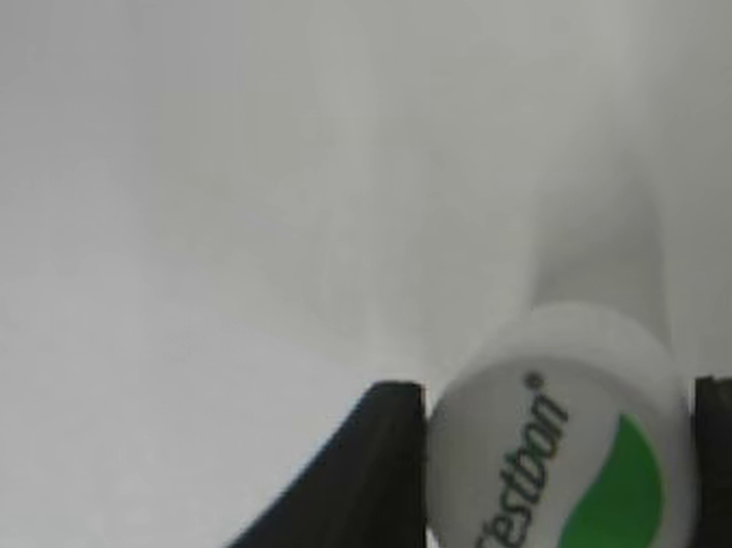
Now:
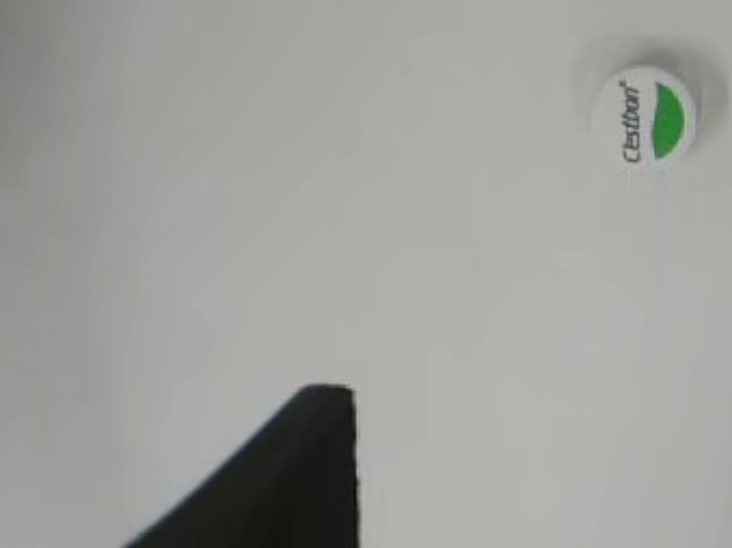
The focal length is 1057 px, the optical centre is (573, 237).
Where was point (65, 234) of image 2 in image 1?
out of view
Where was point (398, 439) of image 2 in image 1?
out of view
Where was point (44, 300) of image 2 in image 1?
out of view
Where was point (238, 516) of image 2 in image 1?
on the gripper
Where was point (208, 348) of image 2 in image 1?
out of view
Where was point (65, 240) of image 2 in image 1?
out of view
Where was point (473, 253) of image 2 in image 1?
out of view
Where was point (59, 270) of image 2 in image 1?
out of view
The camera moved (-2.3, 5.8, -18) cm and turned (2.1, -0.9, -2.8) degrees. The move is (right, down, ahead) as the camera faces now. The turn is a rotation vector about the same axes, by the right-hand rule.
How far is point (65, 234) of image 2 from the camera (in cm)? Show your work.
Match in image 1: out of view, so can't triangulate
Depth by eye ≈ 34.4 cm
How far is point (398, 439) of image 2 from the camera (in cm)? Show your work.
Match in image 1: out of view, so can't triangulate
Depth by eye ≈ 34.0 cm
